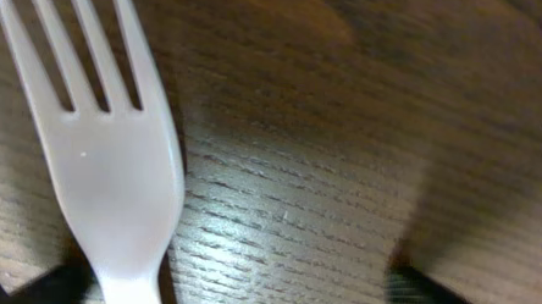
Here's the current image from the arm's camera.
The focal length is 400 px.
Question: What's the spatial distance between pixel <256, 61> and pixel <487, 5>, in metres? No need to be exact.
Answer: 0.04

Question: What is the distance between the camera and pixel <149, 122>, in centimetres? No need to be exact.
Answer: 7

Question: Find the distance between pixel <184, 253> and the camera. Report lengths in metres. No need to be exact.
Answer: 0.09

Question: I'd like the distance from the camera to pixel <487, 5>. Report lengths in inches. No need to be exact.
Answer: 3

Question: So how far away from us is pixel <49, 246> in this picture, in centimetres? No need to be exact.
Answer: 9

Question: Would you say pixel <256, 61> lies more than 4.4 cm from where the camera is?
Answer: yes

